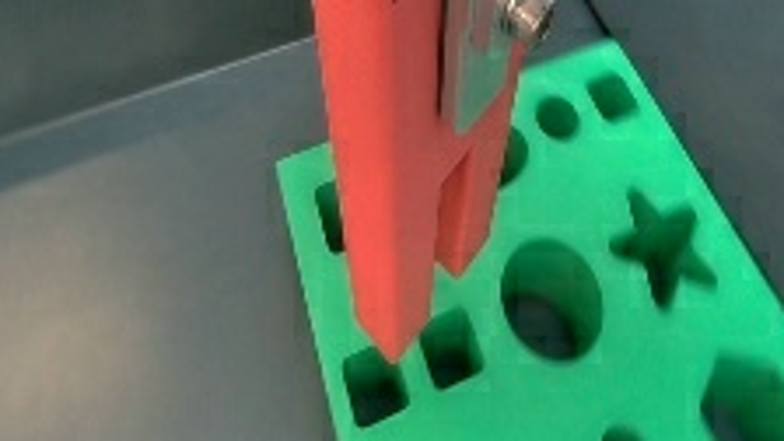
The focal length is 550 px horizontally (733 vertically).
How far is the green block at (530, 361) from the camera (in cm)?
27.9
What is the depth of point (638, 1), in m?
0.412
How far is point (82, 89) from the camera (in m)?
0.379
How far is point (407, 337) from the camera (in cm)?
21.4
